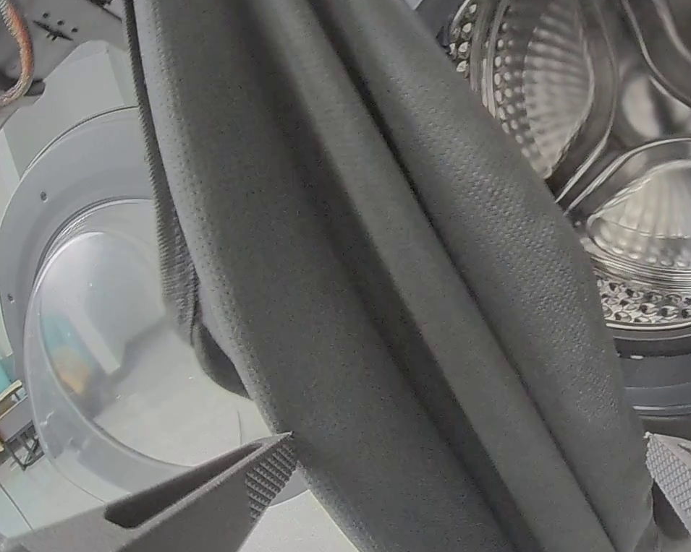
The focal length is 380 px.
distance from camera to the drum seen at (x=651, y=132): 315 millimetres
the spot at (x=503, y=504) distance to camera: 99 millimetres
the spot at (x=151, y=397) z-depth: 411 millimetres
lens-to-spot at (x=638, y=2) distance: 251 millimetres
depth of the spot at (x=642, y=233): 385 millimetres
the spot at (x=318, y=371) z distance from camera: 102 millimetres
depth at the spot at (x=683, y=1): 215 millimetres
